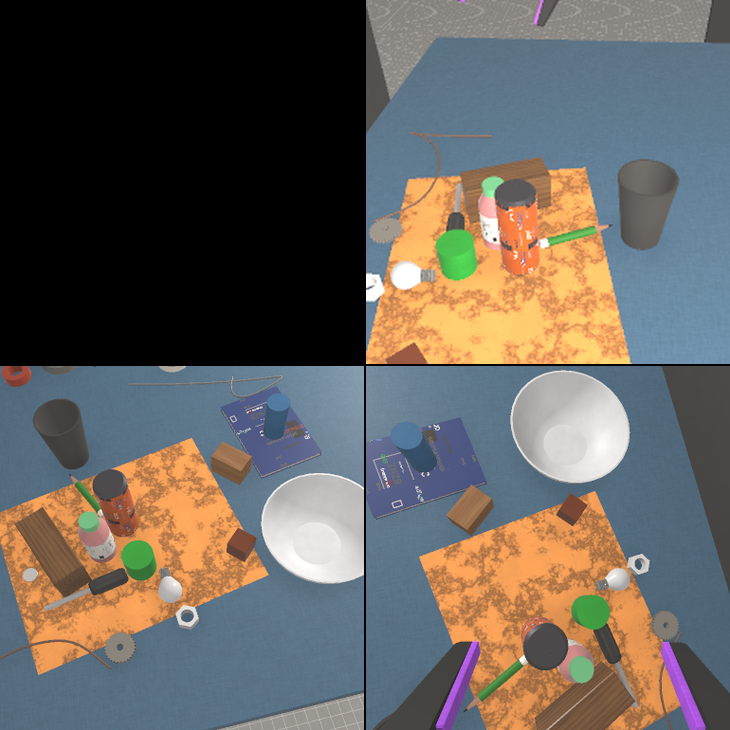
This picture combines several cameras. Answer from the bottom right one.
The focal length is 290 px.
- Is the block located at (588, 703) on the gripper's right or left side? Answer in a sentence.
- To line up with the block located at (588, 703), the gripper must shift right.
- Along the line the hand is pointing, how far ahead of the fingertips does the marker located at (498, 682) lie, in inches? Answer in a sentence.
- The gripper's remaining advance to be level with the marker located at (498, 682) is 8.9 inches.
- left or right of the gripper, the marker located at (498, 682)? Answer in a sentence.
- Relative to the end effector, the marker located at (498, 682) falls on the left.
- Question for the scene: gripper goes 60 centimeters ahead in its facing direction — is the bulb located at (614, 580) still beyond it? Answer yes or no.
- no
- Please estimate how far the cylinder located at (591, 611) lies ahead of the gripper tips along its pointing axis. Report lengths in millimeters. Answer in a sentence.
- The cylinder located at (591, 611) lies ahead of the gripper tips, along the gripper axis, by 276 millimeters.
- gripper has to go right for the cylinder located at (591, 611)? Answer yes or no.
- yes
